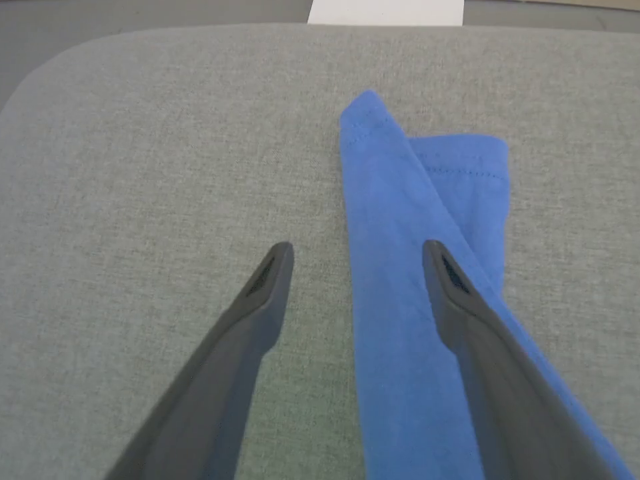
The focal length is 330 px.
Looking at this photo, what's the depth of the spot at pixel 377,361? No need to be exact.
0.13 m
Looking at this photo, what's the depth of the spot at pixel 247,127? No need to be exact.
0.19 m
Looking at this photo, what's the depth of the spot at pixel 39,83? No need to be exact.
0.25 m
